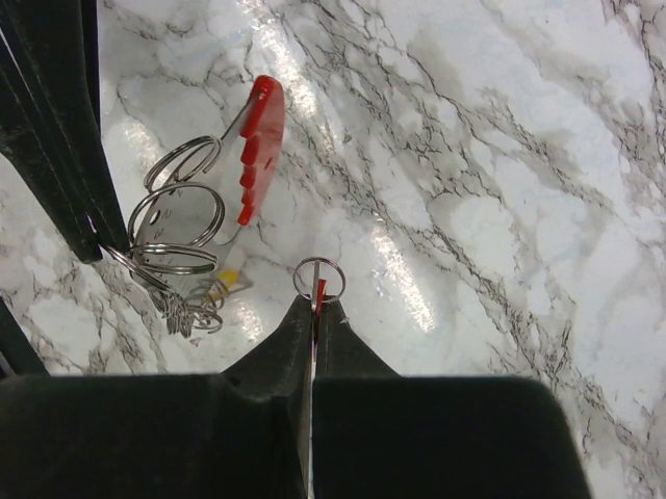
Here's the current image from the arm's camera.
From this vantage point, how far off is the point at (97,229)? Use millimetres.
Roughly 93 millimetres.
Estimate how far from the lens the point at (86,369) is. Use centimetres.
Roughly 30.0 centimetres.
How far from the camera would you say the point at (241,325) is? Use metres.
Roughly 0.299 metres.
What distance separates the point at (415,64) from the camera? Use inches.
Roughly 11.1 inches.
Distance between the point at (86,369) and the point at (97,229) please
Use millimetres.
Roughly 261 millimetres.
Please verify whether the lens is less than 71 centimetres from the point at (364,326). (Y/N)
Y.
